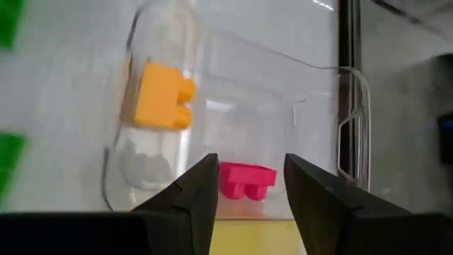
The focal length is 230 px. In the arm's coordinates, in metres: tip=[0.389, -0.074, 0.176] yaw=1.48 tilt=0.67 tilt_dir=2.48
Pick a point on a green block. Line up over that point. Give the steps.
Green block: at (13, 142)
Spot straight below the gripper: (175, 170)
Error right in the image: about -0.143 m
Error up in the image: about 0.022 m
Image right, in the arm's axes = (cos(yaw), sin(yaw)) = (cos(1.48), sin(1.48)) = (0.091, 0.996)
Image up, in the arm's axes = (-sin(yaw), cos(yaw)) = (-0.996, 0.091)
Move = error right * image right + error up * image up = -0.143 * (0.091, 0.996) + 0.022 * (-0.996, 0.091) = (-0.035, -0.140) m
New position = tip + move = (0.389, -0.074) + (-0.035, -0.140) = (0.354, -0.214) m
Length of the move = sqrt((-0.035)^2 + (-0.140)^2) = 0.144 m
Lined up to begin with (within 0.02 m)? 0.144 >= 0.02, so no
